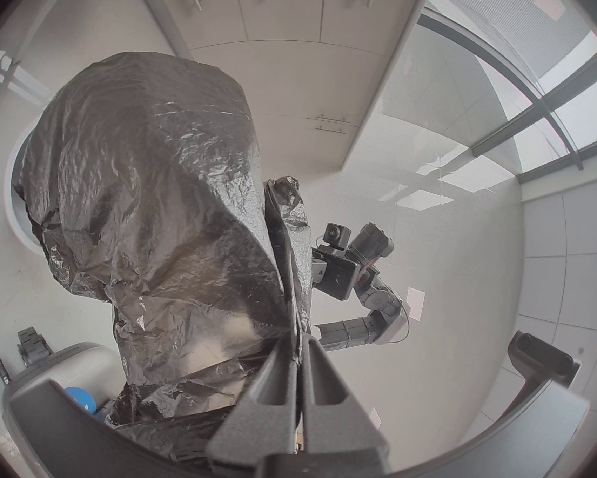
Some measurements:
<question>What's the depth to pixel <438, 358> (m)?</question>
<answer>Maybe 1.016 m.</answer>
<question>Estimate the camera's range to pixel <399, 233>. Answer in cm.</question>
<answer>The depth is 110.5 cm.</answer>
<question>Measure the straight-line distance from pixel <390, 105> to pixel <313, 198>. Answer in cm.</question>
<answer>The distance is about 94.5 cm.</answer>
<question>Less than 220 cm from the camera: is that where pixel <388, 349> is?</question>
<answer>Yes.</answer>
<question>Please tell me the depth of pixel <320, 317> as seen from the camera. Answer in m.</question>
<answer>Estimated at 1.043 m.</answer>
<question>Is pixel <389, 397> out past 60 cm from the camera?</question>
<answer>Yes.</answer>
